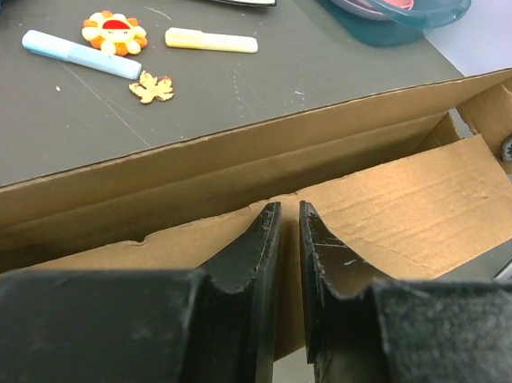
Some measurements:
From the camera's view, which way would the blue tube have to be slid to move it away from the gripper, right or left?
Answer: left
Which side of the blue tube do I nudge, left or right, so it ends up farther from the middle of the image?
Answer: right
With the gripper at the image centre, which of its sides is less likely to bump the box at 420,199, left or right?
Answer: left
